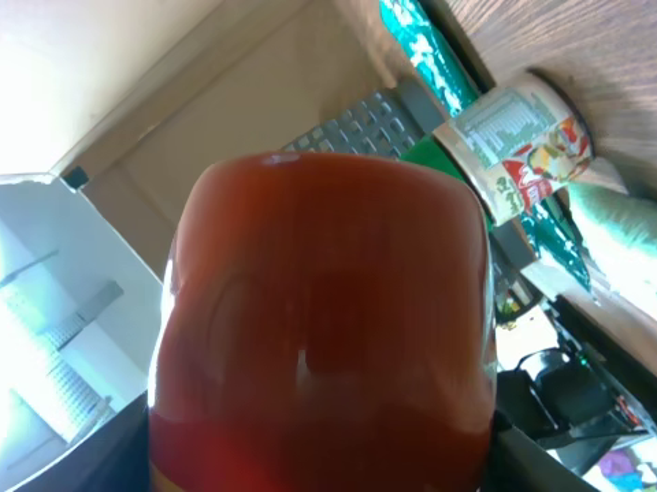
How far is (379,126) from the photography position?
1.942 feet

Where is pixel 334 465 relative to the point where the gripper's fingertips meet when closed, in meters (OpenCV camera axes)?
(0.005, -0.003, -0.032)

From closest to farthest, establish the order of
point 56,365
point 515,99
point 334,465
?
point 334,465 < point 515,99 < point 56,365

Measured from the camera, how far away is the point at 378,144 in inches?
23.46

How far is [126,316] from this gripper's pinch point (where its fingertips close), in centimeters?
297.3

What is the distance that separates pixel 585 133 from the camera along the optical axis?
22.5 centimetres

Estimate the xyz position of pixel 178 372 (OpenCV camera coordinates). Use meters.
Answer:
(-0.023, 0.019, 0.067)

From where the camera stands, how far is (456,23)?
0.991ft

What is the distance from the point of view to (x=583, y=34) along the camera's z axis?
17.8cm

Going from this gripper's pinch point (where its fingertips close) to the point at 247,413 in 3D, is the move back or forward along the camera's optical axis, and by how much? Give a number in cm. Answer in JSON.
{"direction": "back", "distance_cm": 3.1}

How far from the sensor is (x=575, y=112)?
0.223 metres

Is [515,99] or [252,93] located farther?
[252,93]

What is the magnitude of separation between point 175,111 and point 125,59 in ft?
0.521

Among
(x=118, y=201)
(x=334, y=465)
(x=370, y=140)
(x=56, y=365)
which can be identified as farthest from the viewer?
(x=56, y=365)

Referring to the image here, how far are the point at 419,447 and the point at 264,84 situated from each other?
975mm

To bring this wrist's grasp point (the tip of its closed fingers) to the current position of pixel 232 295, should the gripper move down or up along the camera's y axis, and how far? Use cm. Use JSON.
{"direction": "up", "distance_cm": 2.7}

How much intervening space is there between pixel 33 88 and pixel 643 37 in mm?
858

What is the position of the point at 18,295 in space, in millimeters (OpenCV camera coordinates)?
(-1780, 287, 2454)

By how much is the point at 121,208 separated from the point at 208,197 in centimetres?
114.0

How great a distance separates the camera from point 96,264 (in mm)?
2670

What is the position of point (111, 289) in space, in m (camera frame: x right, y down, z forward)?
(-1.357, 0.270, 2.710)

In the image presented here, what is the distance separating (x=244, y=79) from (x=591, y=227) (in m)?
0.865

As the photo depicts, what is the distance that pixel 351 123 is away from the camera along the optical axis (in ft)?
1.975

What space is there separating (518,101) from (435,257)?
0.193m

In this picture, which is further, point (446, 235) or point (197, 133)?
point (197, 133)

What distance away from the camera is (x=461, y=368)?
2.69 inches
